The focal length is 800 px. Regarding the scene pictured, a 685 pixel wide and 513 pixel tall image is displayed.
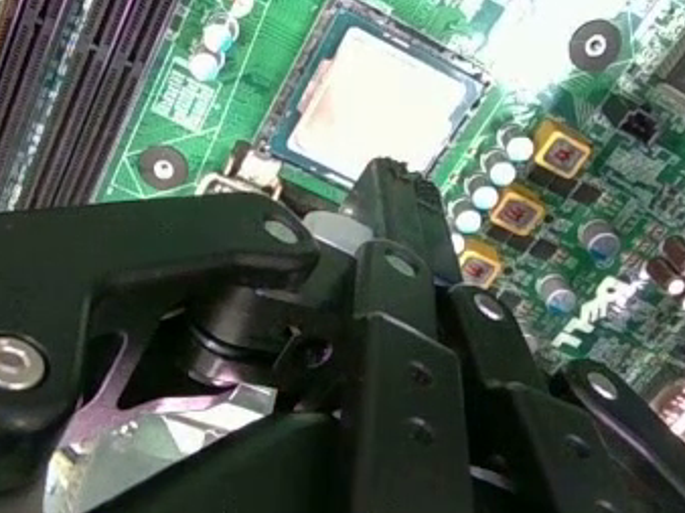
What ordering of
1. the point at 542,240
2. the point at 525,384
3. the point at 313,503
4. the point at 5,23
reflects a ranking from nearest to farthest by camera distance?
the point at 313,503, the point at 525,384, the point at 5,23, the point at 542,240

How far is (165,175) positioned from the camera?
0.199 meters

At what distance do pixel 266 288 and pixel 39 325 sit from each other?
3.8 centimetres

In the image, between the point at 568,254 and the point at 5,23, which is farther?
the point at 568,254

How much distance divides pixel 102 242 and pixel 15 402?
0.028 m

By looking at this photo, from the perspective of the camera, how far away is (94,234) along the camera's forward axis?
3.63 inches

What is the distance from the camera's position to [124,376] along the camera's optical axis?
0.100 metres

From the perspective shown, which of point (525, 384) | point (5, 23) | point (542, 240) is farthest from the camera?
point (542, 240)

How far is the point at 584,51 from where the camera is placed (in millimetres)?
187

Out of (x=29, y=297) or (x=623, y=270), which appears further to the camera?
(x=623, y=270)

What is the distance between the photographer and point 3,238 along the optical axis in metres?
0.084

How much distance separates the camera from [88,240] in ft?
0.297

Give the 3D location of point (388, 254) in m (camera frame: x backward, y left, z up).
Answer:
(-0.124, -0.007, 0.000)

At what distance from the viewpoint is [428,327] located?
11.0cm

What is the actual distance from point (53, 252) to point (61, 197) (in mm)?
117

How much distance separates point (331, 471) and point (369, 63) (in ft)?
0.400

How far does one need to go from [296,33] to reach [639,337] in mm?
131

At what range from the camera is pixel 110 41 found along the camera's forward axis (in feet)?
0.578

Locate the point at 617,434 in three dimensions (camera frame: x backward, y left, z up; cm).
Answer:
(-11.3, -3.9, -2.5)

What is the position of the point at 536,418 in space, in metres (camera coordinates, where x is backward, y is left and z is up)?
(-0.097, -0.023, -0.020)

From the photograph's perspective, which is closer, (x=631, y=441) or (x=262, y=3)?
(x=631, y=441)

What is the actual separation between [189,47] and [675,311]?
150 millimetres

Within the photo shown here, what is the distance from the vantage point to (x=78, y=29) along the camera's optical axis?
0.584ft
